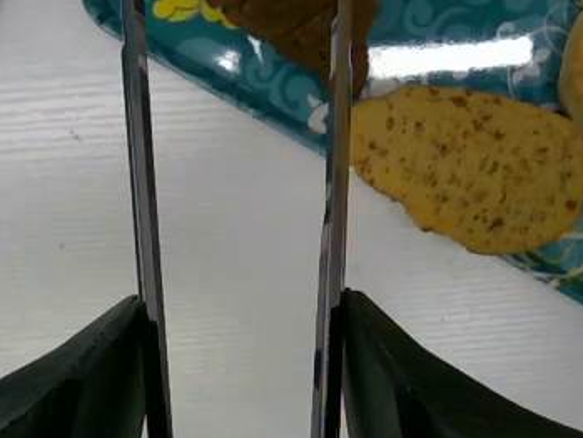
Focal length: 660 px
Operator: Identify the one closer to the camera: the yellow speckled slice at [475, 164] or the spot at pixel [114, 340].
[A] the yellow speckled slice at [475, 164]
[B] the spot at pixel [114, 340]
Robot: B
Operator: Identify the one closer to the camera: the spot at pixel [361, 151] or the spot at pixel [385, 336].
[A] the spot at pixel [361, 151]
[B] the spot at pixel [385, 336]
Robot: B
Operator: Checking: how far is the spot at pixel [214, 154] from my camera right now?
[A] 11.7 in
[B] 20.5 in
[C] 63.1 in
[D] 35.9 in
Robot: A
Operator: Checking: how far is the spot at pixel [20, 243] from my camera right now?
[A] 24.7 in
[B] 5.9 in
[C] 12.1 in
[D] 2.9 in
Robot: C
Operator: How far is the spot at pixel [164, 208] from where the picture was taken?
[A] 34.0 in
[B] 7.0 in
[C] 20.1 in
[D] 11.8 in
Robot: D
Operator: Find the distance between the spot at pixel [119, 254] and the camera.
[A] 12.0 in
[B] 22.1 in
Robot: A
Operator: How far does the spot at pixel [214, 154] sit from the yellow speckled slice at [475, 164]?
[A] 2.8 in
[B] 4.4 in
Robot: B
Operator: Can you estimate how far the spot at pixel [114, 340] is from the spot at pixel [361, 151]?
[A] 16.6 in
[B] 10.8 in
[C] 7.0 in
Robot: C
